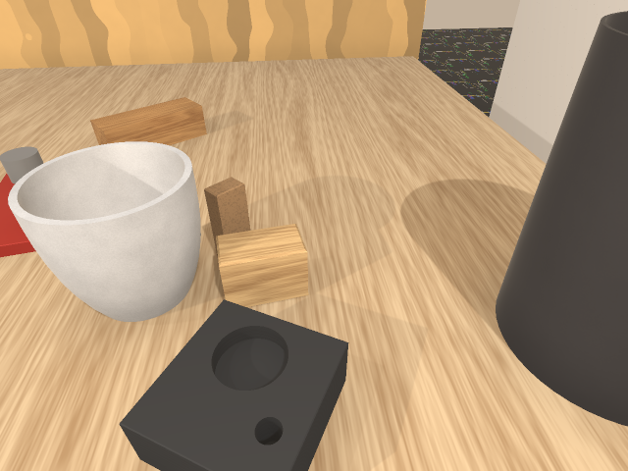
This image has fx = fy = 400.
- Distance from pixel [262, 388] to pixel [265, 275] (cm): 8 centimeters
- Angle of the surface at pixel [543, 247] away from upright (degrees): 0°
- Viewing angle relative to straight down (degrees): 53°
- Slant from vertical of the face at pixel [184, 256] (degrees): 9°
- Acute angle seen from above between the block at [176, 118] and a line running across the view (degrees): 42°
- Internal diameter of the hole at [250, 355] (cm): 4 centimeters
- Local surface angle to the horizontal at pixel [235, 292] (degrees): 90°
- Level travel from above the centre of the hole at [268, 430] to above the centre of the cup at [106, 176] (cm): 15 centimeters
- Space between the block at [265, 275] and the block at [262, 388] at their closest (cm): 2 centimeters
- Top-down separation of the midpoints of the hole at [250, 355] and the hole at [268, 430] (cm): 4 centimeters
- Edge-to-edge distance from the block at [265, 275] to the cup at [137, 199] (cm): 1 centimeter
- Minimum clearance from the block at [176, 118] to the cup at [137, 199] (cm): 17 centimeters
